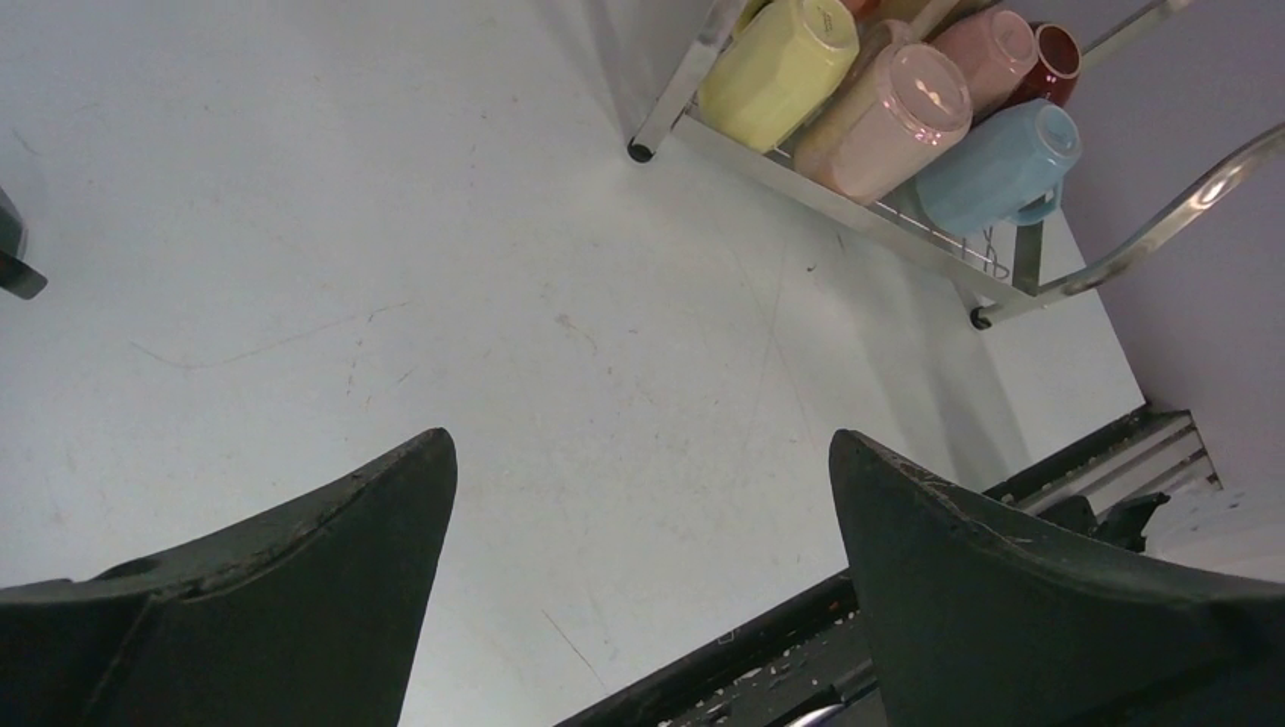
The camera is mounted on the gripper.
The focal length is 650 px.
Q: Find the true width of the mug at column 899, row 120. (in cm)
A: 7.8 centimetres wide.
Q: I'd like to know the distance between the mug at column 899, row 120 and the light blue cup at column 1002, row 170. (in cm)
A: About 13.1 centimetres, straight-line.
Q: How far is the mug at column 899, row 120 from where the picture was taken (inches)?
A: Maybe 17.8 inches.
